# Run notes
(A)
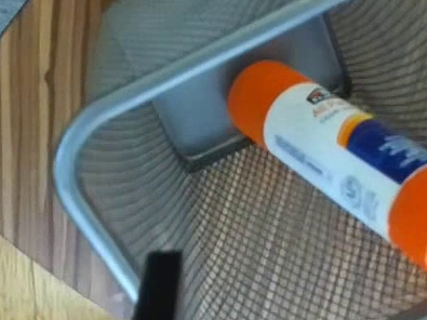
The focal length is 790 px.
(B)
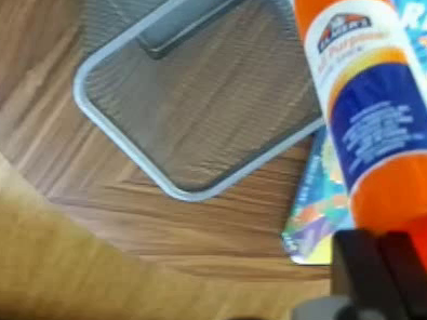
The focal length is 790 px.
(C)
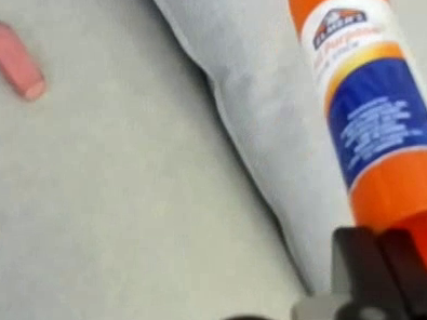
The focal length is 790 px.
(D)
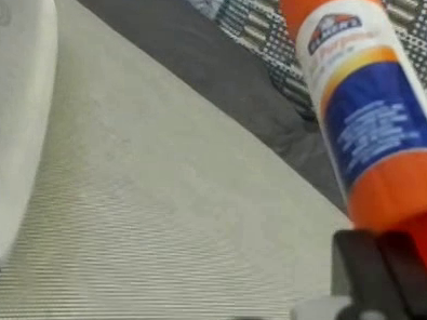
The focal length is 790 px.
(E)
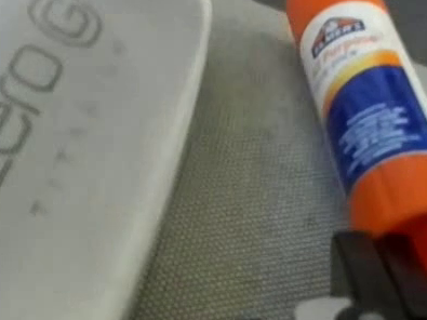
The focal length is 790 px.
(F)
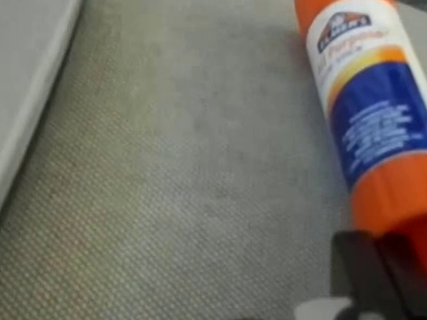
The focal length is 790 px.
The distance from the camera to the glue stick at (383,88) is 187 millimeters.
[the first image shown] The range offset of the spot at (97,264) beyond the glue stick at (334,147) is 82 millimeters.
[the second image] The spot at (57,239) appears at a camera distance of 1793 millimeters.
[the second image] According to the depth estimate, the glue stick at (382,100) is 186 millimeters from the camera.
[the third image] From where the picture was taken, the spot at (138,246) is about 664 millimeters away.
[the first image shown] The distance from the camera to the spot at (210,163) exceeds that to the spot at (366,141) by 78 millimeters.
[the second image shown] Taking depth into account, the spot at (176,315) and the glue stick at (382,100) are 1880 millimeters apart.
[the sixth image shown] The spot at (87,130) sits 192 millimeters from the camera.
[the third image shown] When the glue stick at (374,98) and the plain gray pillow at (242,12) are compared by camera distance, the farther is the plain gray pillow.
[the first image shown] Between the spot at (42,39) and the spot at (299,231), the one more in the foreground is the spot at (42,39).
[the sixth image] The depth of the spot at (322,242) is 192 millimeters.
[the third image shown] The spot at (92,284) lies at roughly 647 millimeters from the camera.
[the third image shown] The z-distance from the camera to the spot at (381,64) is 196 millimeters.
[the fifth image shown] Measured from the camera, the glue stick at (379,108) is 183 millimeters away.
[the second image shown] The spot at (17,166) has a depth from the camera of 478 millimeters.
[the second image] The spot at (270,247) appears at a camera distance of 585 millimeters.
